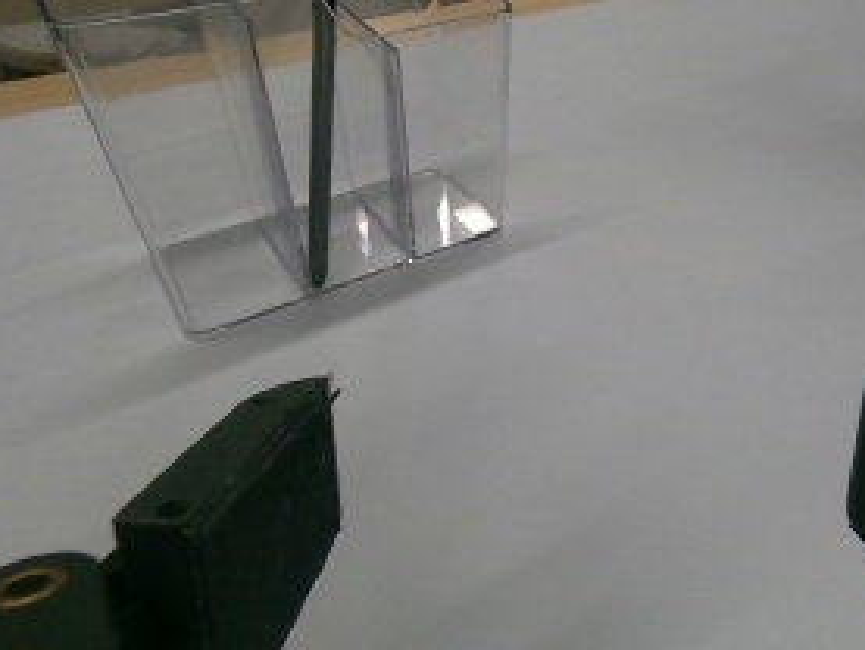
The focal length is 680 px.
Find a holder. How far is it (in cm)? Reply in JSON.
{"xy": [298, 117], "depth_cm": 19.8}
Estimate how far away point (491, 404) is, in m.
0.215
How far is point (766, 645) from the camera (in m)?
0.166
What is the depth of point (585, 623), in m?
0.168
